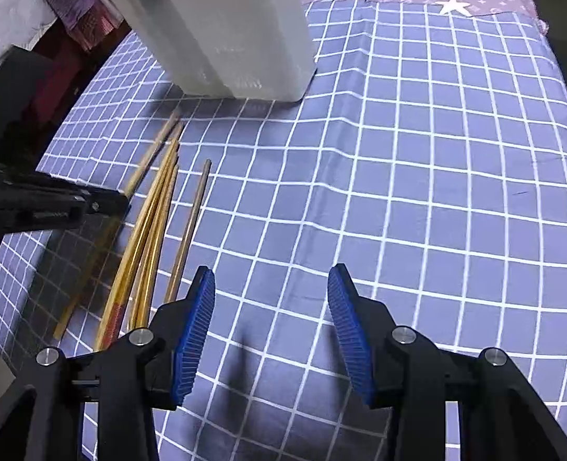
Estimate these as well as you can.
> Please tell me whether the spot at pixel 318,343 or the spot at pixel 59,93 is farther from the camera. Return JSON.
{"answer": "spot at pixel 59,93"}
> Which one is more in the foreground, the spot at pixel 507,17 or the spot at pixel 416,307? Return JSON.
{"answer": "spot at pixel 416,307"}
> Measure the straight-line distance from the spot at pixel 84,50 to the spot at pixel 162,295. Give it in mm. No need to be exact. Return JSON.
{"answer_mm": 1412}
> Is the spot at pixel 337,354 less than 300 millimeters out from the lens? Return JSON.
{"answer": true}
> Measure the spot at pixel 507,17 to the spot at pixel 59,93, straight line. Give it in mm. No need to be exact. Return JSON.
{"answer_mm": 1517}
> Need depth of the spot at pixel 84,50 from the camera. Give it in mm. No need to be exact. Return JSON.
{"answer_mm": 1049}
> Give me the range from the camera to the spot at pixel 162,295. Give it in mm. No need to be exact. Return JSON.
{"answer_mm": 213}
